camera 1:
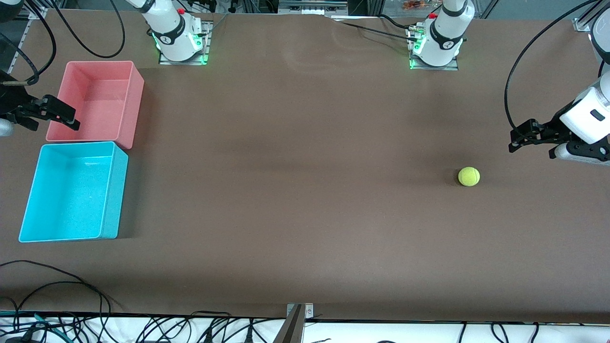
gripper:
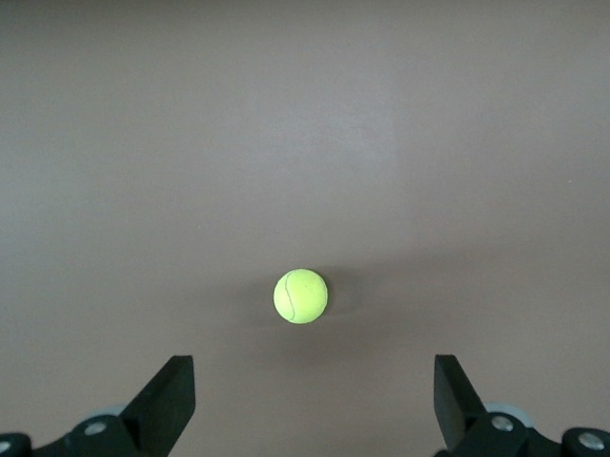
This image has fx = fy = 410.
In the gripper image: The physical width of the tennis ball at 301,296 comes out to 6.8 centimetres.
